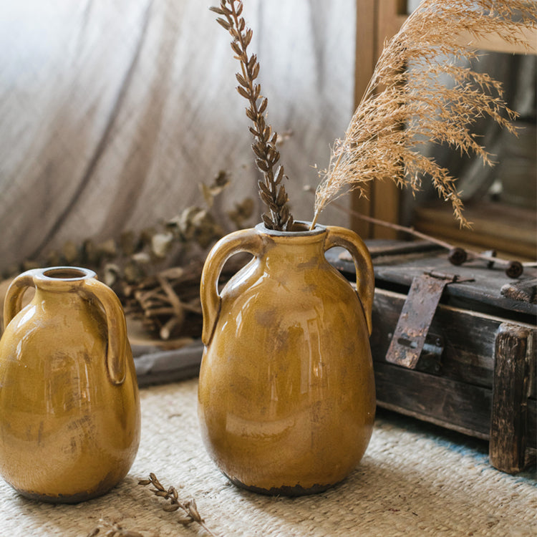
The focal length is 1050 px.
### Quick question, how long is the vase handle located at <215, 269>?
10.9 centimeters

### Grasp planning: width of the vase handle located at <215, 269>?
1.6 centimeters

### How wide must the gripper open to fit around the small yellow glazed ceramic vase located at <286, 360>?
15.3 centimeters

